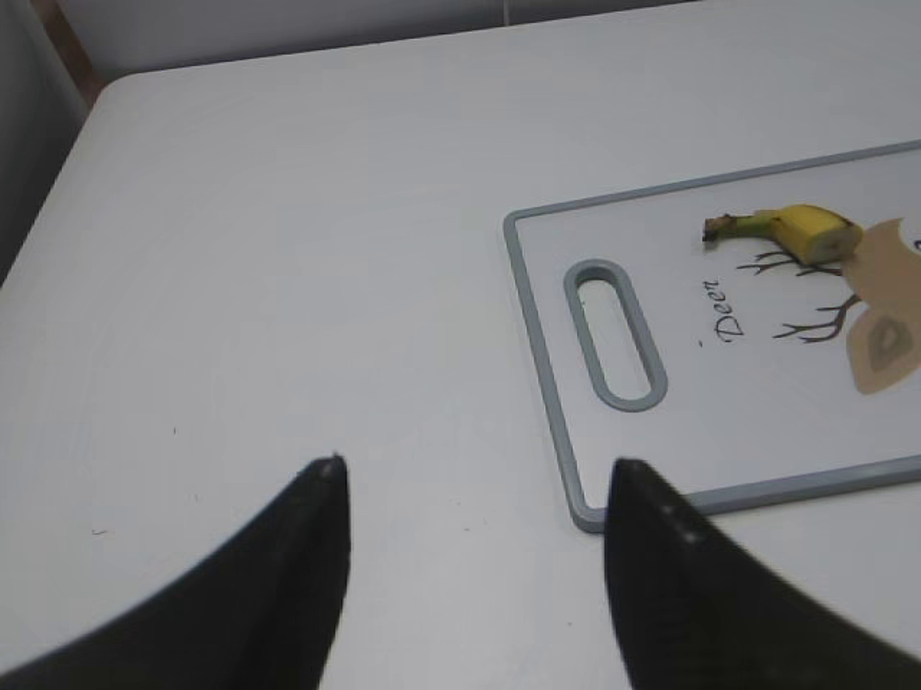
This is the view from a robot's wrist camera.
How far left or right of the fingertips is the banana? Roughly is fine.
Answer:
Right by 8 inches.
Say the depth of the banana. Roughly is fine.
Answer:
Roughly 16 inches.
